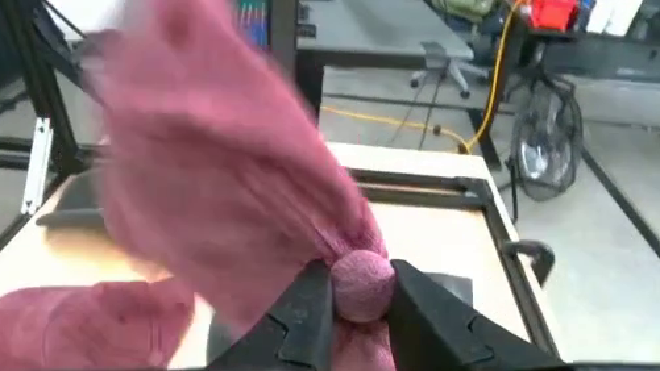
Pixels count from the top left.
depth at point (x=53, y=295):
480 mm
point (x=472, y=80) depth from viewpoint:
3315 mm
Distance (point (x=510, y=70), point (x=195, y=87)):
2897 mm
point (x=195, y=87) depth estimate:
109 mm
